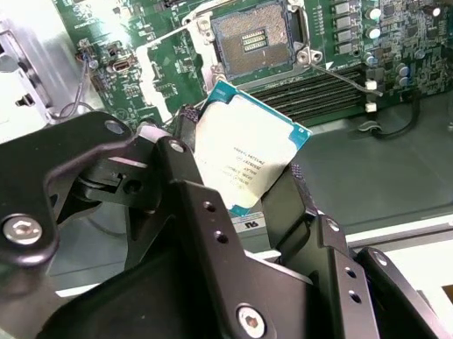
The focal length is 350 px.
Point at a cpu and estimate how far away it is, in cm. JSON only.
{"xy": [251, 147], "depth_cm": 14.6}
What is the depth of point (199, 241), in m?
0.077
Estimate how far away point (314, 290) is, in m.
0.093
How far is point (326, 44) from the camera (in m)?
0.279
